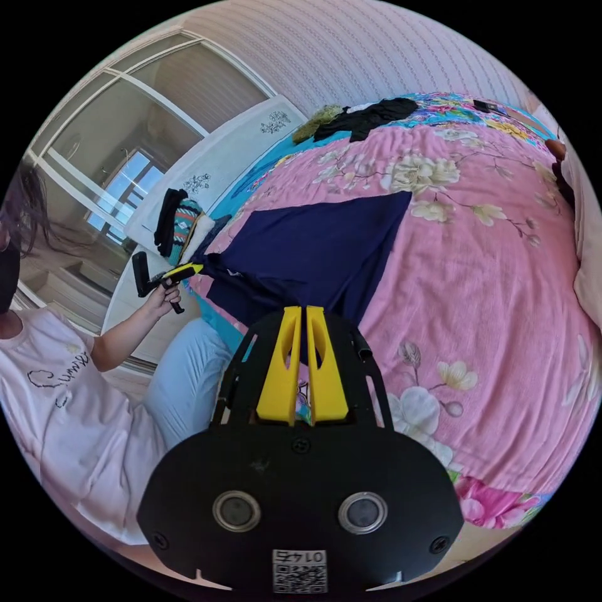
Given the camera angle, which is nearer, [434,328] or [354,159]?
[434,328]

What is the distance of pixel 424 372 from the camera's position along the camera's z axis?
15.6cm

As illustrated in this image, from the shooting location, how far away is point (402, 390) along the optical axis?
0.164 meters

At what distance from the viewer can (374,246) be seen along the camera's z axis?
10.00 inches

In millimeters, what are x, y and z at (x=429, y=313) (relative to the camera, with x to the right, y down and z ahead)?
(151, 7, 177)

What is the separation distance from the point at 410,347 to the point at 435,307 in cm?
5.8

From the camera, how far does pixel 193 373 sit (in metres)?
0.440

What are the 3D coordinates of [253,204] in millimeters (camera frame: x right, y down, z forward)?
(-227, -486, 724)

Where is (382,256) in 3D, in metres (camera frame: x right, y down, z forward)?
(0.120, -0.077, 0.241)

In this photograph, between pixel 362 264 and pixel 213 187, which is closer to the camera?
pixel 362 264

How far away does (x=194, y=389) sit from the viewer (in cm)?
40.9

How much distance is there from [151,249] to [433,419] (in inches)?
64.11

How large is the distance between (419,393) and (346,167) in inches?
23.95

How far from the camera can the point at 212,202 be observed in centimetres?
116.4

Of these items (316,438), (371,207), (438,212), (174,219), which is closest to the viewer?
(316,438)

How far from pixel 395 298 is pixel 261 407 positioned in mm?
212

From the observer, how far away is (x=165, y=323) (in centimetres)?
135.0

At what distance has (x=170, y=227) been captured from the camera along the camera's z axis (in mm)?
699

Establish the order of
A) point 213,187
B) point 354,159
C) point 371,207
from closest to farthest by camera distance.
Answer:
point 371,207, point 354,159, point 213,187

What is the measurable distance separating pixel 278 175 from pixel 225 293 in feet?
2.190

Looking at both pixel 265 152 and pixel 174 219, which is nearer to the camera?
pixel 174 219

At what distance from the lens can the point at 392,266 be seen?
0.232 m

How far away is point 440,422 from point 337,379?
168mm
